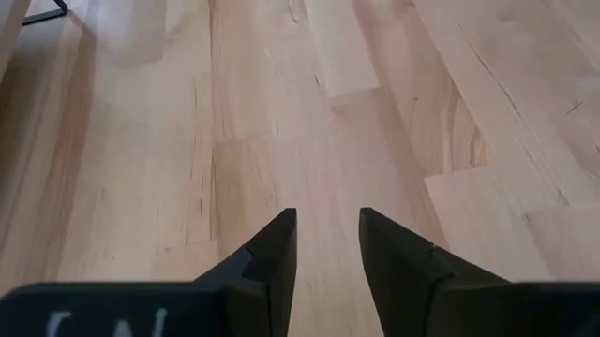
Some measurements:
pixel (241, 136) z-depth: 0.23 m
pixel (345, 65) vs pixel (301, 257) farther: Pixel (345, 65)
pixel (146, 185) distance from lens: 0.23 m
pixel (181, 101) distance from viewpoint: 0.26 m
